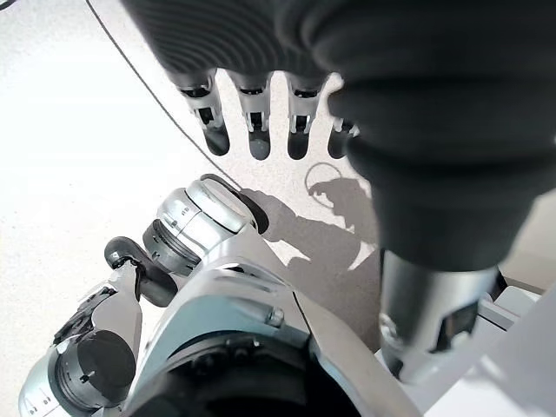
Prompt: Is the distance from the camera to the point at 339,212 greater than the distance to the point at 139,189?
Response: Yes.

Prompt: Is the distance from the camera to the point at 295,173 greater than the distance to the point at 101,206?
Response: Yes.

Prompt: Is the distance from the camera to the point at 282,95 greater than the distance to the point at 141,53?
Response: Yes.

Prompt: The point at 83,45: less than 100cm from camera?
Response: Yes.

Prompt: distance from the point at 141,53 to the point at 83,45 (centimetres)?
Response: It comes to 10.7cm.

